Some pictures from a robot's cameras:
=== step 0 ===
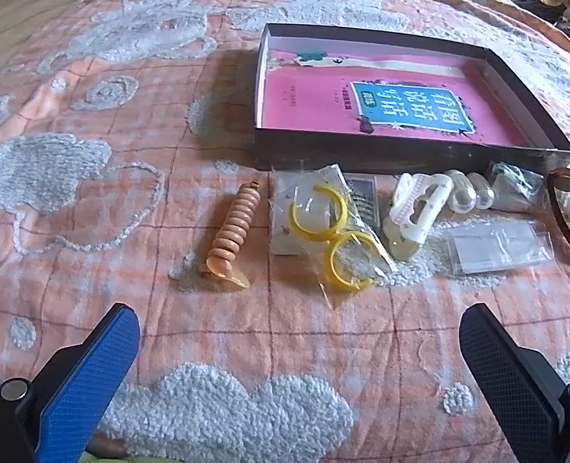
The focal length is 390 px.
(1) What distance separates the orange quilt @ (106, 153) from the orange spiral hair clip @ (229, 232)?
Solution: 144 mm
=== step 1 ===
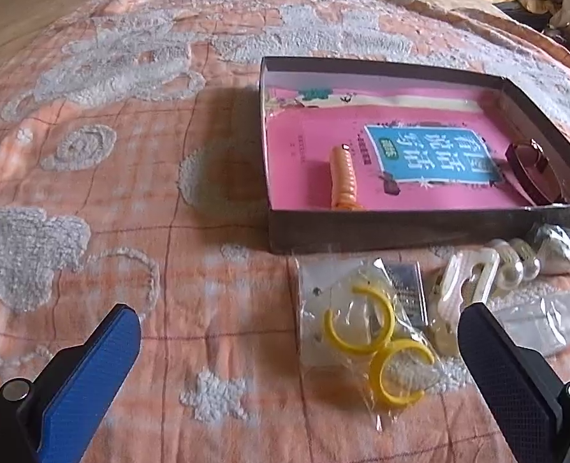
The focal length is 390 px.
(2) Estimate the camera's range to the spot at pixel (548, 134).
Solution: 345 mm
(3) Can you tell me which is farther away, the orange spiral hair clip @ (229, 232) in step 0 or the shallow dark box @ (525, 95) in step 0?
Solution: the shallow dark box
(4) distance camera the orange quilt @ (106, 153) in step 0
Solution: 309 mm
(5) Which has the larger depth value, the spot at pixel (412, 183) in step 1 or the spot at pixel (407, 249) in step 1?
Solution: the spot at pixel (412, 183) in step 1
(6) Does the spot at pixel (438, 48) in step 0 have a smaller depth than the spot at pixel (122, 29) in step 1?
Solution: yep
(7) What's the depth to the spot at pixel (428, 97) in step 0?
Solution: 393 mm
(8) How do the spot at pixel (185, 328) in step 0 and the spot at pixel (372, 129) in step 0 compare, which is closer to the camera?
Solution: the spot at pixel (185, 328) in step 0
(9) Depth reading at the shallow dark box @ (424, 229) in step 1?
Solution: 252 mm
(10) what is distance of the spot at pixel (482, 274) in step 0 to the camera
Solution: 259 mm
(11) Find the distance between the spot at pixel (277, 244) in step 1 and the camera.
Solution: 253 mm
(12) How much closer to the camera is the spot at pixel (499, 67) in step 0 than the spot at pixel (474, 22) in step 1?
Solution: 223 mm
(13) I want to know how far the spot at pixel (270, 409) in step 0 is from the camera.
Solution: 211 mm
